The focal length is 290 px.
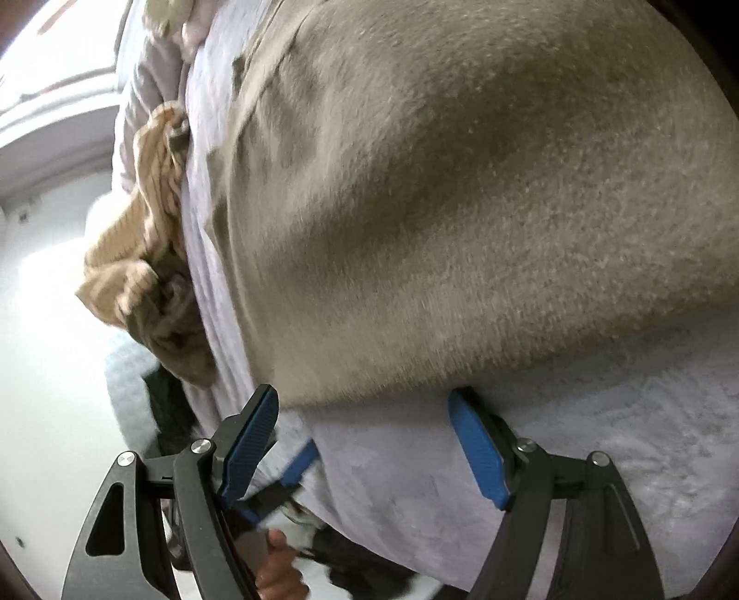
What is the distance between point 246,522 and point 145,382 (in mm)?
1123

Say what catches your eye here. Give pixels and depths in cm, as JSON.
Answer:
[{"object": "sweater", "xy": [462, 207], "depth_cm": 7.5}]

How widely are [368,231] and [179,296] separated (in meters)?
0.534

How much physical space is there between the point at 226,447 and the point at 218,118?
335mm

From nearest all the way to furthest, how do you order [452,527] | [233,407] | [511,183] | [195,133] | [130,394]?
[511,183], [452,527], [195,133], [233,407], [130,394]

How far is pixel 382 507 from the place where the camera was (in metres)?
0.158

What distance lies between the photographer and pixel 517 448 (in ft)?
0.216

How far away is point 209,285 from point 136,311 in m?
0.230

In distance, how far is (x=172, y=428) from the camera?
0.818 meters

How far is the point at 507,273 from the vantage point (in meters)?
0.067

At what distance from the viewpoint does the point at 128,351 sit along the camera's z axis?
0.946 metres

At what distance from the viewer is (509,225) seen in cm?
6.5

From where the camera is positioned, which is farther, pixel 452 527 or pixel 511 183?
pixel 452 527

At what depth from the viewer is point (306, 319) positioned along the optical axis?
0.150 m

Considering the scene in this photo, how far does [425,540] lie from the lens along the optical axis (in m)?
0.130

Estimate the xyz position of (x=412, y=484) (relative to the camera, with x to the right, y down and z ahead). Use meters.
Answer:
(0.025, 0.091, 0.130)

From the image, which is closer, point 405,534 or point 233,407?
point 405,534

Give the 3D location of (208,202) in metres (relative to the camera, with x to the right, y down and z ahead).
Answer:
(-0.211, -0.149, 0.317)
